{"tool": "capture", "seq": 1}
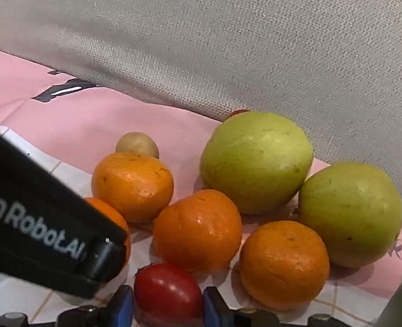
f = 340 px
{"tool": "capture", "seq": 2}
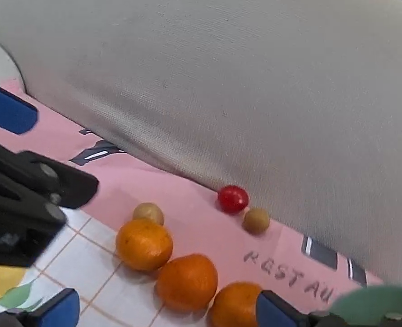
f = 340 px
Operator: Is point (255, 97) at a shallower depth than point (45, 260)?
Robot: No.
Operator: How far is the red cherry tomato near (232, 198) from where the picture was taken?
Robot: 33.7 cm.
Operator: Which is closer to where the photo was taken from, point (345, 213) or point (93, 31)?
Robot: Point (345, 213).
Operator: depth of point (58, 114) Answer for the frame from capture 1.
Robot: 24.1 cm.
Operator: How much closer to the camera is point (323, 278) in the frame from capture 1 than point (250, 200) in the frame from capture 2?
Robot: 21.1 cm.
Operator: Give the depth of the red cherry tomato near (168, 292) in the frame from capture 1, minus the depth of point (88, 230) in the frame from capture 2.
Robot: -14.8 cm.
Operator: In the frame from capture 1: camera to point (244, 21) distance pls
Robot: 26.7 cm.
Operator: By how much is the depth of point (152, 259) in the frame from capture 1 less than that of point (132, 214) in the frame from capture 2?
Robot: 12.8 cm.
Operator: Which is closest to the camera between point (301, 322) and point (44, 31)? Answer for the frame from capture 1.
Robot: Point (301, 322).
